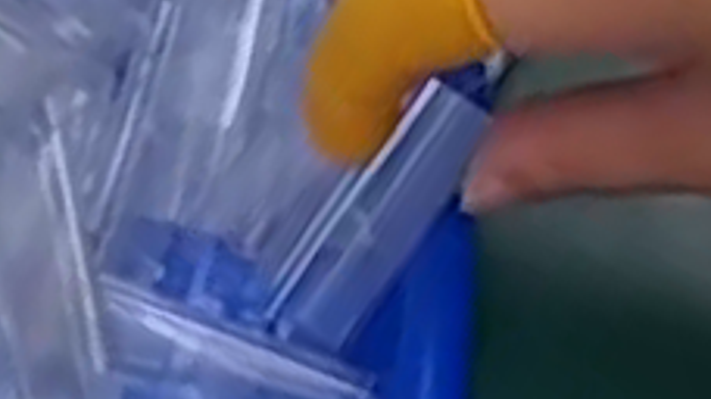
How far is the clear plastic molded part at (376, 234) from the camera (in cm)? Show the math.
Endpoints: (477, 79), (285, 345)
Actual span ~ 6.5 cm
Span in the image = sqrt((477 - 285)**2 + (345 - 79)**2) = 328 px
Focal length ~ 1880 px
Depth = focal length * actual span / span in the image = 1880 * 6.5 / 328 = 37.3 cm
